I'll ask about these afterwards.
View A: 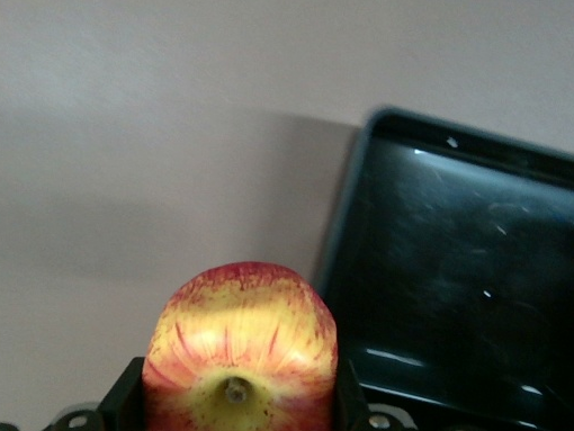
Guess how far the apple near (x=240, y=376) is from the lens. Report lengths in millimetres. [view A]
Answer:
Around 130 mm.
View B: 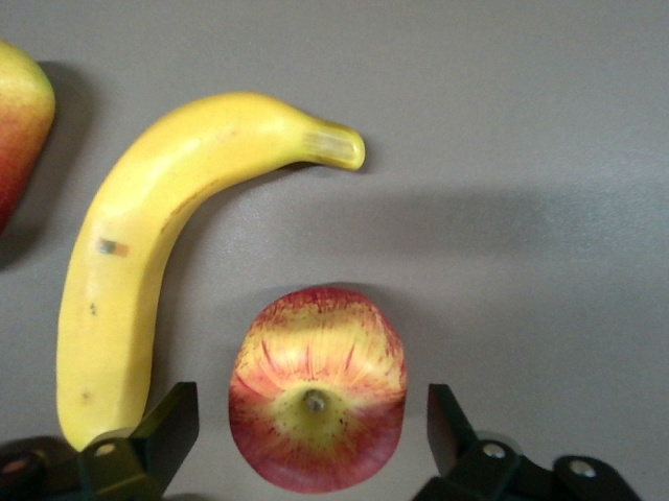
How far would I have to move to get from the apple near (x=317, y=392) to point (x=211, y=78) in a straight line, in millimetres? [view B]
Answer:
Around 152 mm.
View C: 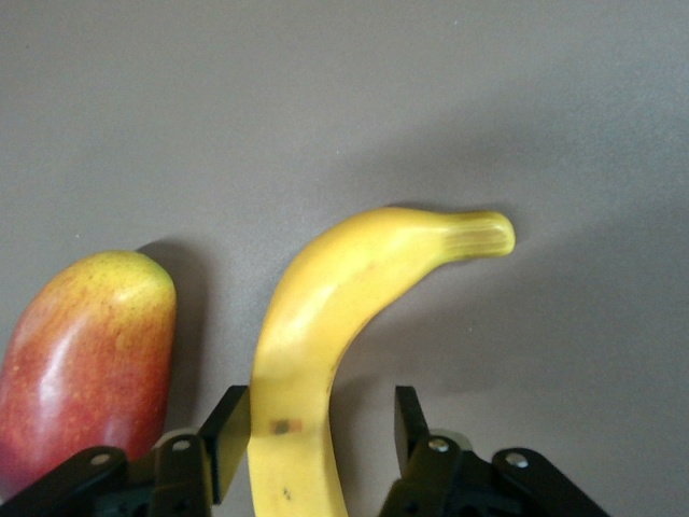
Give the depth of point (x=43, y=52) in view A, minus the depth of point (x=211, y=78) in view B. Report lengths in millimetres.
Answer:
153 mm.
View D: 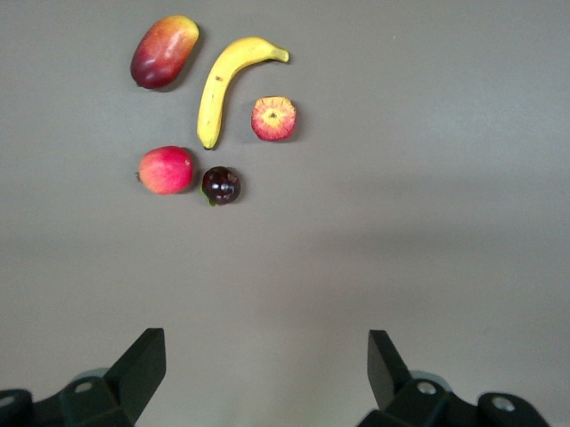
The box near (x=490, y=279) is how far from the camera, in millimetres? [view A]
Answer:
Around 376 mm.
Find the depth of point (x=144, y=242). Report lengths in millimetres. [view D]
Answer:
Around 599 mm.
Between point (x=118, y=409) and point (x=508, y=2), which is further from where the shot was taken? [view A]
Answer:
Point (x=508, y=2).
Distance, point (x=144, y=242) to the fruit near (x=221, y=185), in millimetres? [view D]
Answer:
Around 189 mm.
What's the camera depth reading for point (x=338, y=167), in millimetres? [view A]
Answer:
Around 361 mm.
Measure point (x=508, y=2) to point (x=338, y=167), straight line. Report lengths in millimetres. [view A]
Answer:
Around 176 mm.
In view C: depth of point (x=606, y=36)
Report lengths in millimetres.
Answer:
Around 158 mm.
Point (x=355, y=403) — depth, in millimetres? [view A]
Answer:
Around 126 mm.
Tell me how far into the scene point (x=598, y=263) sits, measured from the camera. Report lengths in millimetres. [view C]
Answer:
Around 165 mm.
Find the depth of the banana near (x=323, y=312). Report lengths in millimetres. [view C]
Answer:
Around 149 mm.
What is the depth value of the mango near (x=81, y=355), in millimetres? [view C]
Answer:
Around 152 mm.
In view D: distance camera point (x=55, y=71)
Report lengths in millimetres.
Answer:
Around 546 mm.
